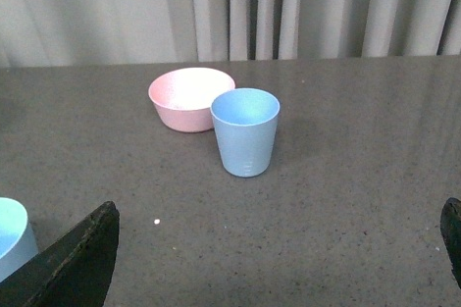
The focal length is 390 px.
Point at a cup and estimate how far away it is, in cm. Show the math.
Position in the image: (244, 113)
Edge pixels: (245, 88), (245, 177)
Size in pixels = 177 - 88 = 89 px
True size ≈ 10.3 cm
Depth = focal length · true size / size in pixels = 390 · 10.3 / 89 = 45.1 cm
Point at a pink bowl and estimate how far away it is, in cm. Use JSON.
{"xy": [183, 93], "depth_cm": 58.4}
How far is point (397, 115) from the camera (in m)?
0.555
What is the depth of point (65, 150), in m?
0.494
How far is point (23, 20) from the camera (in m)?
0.666
